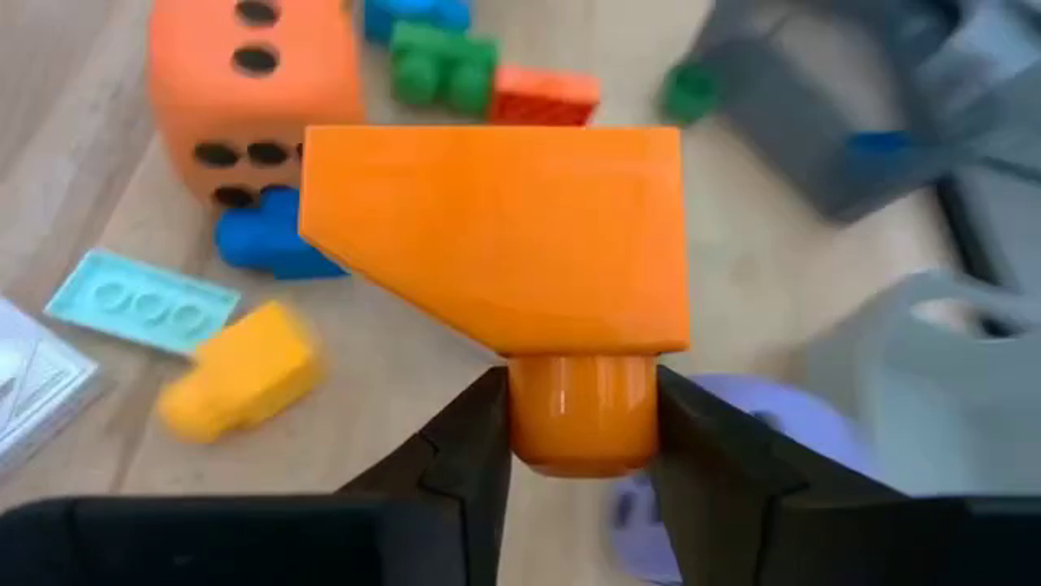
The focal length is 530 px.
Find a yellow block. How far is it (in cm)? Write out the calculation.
Position in the image: (257, 368)
Endpoints: (212, 339), (263, 419)
Span in the image = sqrt((263 - 212)^2 + (419 - 339)^2) = 95 px
Actual span: about 3.8 cm
Distance = focal length * actual span / span in the image = 530 * 3.8 / 95 = 21.2 cm
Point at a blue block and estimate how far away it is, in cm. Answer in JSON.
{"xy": [262, 244], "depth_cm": 23.2}
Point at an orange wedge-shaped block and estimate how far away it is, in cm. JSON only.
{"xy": [511, 222], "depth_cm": 8.7}
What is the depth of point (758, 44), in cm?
35.7
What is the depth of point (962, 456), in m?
0.321
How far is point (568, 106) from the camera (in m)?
0.326
